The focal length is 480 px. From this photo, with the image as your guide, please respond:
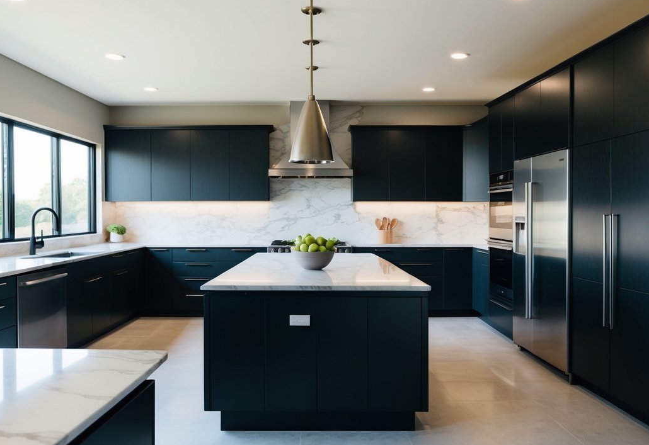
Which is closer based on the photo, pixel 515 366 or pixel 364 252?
pixel 515 366

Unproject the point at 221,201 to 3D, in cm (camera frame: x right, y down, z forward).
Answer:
(-133, -27, 619)

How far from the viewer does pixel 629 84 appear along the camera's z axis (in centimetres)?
284

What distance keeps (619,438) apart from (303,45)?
3493mm

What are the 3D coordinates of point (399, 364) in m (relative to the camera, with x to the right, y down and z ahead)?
(0.43, 0.81, 2.68)

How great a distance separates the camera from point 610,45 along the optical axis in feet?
9.95

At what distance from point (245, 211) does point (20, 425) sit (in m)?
5.45

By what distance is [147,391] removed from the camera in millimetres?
1222

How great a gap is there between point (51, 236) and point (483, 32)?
4.55 metres

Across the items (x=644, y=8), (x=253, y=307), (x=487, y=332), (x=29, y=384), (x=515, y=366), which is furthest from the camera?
(x=487, y=332)

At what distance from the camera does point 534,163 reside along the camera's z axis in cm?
397

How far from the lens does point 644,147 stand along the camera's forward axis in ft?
8.89

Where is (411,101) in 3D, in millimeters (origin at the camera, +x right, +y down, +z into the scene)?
(1105, -1530, 6029)

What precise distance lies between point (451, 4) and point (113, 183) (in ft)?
15.0

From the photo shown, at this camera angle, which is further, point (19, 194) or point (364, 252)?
point (364, 252)

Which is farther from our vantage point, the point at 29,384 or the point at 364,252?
the point at 364,252

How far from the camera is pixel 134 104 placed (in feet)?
20.2

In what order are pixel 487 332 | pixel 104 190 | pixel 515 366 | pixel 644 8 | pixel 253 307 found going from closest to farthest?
1. pixel 253 307
2. pixel 644 8
3. pixel 515 366
4. pixel 487 332
5. pixel 104 190

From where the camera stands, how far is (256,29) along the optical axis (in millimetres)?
3589

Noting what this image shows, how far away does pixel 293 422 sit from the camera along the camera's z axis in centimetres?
277

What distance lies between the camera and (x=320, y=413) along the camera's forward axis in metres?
2.77

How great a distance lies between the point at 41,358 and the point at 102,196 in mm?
5209

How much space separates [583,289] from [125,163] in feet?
17.0
